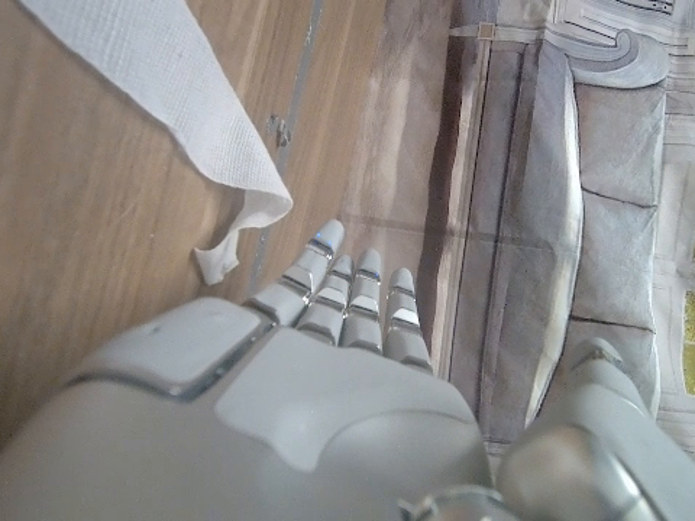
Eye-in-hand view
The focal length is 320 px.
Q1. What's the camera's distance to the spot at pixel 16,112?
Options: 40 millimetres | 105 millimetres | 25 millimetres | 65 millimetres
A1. 105 millimetres

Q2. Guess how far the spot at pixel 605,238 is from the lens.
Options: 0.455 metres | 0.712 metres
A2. 0.455 metres

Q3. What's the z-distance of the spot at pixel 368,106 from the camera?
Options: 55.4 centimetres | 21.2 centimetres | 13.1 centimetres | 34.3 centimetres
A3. 55.4 centimetres

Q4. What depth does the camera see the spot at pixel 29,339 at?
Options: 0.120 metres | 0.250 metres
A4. 0.120 metres

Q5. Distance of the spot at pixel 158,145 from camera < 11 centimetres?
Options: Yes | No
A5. No

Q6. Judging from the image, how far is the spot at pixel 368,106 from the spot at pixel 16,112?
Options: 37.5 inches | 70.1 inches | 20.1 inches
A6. 20.1 inches

